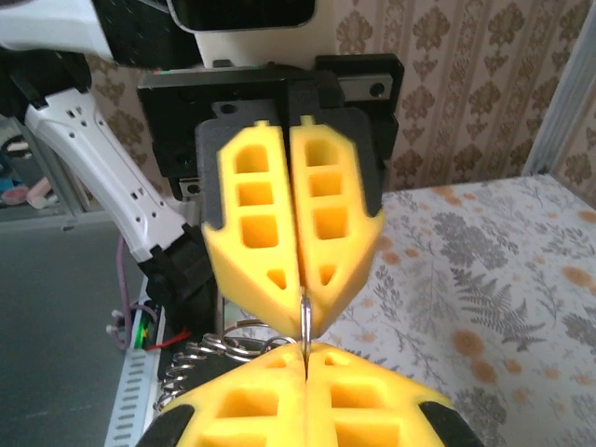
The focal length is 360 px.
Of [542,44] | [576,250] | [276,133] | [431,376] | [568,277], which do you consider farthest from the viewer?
[542,44]

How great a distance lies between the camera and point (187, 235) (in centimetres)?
44.5

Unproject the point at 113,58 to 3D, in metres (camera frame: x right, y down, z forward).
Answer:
(-0.127, -0.112, 0.244)

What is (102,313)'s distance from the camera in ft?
1.763

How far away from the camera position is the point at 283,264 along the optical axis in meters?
0.100

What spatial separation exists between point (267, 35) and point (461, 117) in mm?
723

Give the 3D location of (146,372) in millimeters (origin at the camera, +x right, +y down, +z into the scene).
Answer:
(-198, 191, 463)

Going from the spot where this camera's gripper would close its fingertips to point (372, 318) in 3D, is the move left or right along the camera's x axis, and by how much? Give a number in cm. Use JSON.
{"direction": "right", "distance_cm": 10.2}

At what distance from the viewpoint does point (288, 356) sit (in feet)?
0.272

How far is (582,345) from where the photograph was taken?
1.548 feet

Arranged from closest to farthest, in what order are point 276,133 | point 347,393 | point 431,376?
1. point 347,393
2. point 276,133
3. point 431,376

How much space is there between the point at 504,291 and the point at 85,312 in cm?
63.2

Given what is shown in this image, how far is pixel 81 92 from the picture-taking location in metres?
0.388

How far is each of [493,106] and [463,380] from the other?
571 mm

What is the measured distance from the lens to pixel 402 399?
0.064 meters

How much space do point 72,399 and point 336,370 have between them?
49.9 cm

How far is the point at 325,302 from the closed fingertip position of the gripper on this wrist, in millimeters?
16

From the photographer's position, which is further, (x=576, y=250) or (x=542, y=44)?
(x=542, y=44)

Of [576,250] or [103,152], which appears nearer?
[103,152]

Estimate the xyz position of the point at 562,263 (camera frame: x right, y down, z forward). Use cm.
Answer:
(42.8, 6.5, 58.6)

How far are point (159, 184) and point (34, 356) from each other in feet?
1.216

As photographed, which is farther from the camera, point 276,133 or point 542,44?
point 542,44

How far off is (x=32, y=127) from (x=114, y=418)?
33.7cm

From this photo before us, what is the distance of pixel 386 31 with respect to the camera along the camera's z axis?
626 mm

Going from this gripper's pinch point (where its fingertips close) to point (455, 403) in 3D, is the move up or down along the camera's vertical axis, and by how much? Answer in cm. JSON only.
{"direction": "down", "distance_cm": 17.5}

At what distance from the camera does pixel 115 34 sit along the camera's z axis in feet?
0.739

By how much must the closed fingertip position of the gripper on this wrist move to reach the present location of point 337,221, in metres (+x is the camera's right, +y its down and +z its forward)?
(0.010, -0.036, 0.018)
